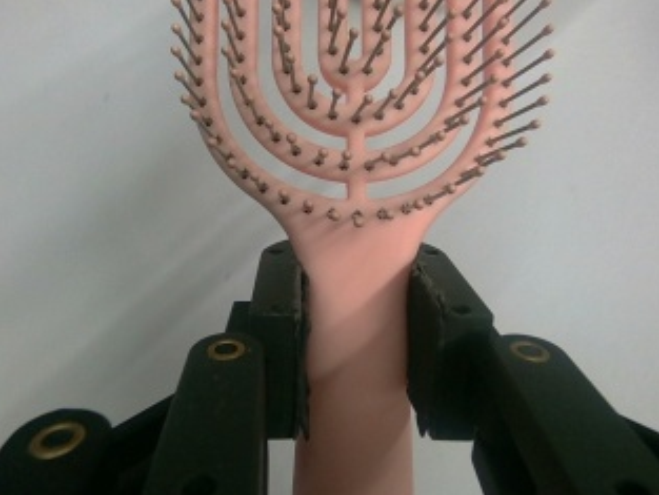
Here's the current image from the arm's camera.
- Between the pink brush located at (358, 154) and point (626, 201), what's the distance? Answer in millimeters. Write numbers in words.
- Two hundred millimetres.
- I need to know: is point (577, 255) nearer the camera than the pink brush located at (358, 154) is? (Y/N)
- N.
- What depth would a depth sensor at the camera report for point (649, 369)? Answer in millimeters. Write numbers in words.
- One hundred ninety-seven millimetres.
- What's the range from the camera to point (247, 285)? Answer in millimeters. Write numbers in words.
- One hundred eighty-eight millimetres.
